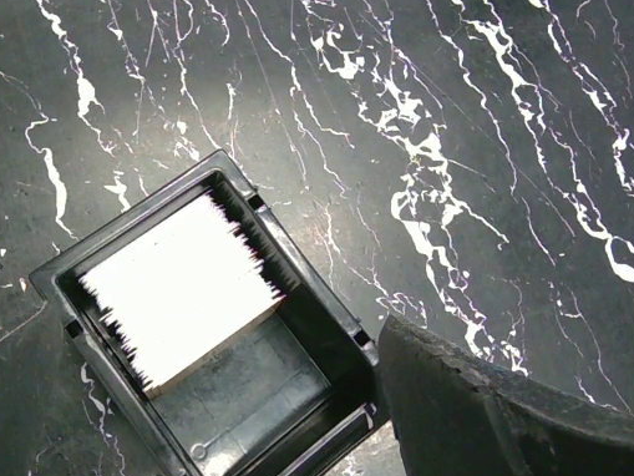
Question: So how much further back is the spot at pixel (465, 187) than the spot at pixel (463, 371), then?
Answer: The spot at pixel (465, 187) is farther by 31.4 cm.

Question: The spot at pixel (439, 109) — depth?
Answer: Roughly 42.8 cm from the viewpoint.

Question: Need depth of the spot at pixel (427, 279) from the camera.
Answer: It's 39.0 cm away.

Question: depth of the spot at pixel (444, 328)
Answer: Estimated at 38.4 cm.

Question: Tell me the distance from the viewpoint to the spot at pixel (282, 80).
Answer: It's roughly 39.5 cm from the lens.

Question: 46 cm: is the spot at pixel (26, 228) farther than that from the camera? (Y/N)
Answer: N.

